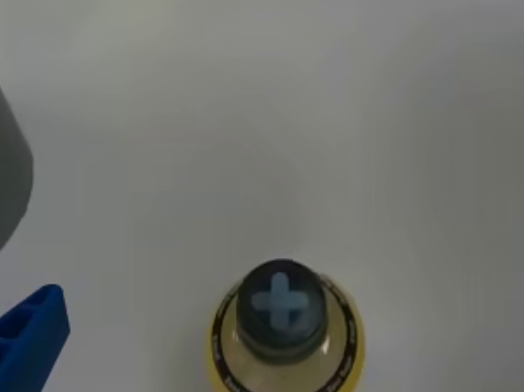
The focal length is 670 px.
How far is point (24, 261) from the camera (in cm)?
43.8
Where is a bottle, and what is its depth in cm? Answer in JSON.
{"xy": [286, 356], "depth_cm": 22.0}
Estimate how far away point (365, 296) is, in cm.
42.6
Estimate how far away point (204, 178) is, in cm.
47.1
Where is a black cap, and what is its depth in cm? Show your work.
Pixel: (276, 310)
Edges: (282, 259), (282, 362)
Span in pixels = 362 − 259 = 103 px
Actual span ≈ 3.3 cm
Depth = focal length × actual span / span in pixels = 670 × 3.3 / 103 = 21.5 cm
